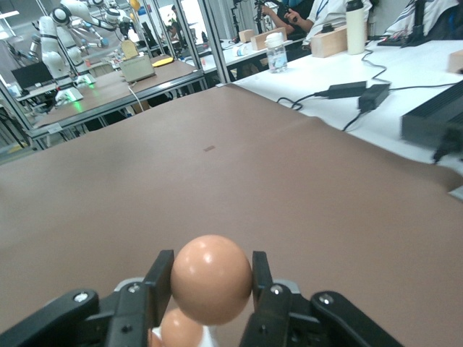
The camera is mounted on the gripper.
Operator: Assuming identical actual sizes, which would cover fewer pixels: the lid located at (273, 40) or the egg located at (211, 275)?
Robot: the lid
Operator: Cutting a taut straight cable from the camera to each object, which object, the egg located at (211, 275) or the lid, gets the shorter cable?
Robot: the egg
